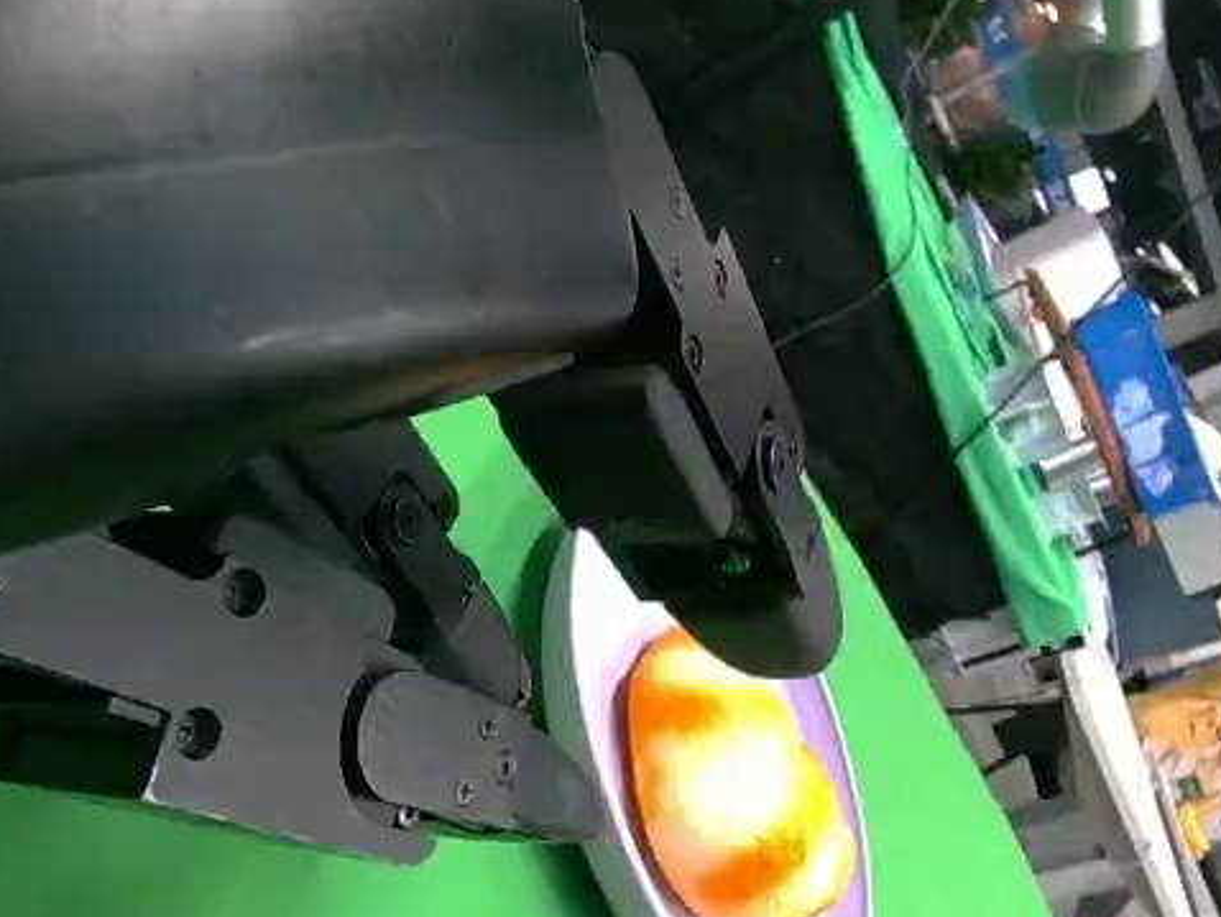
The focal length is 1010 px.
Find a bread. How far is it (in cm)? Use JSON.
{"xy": [749, 839], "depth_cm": 28.1}
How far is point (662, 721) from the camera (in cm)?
29.7
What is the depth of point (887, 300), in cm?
91.2
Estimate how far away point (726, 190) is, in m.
0.881
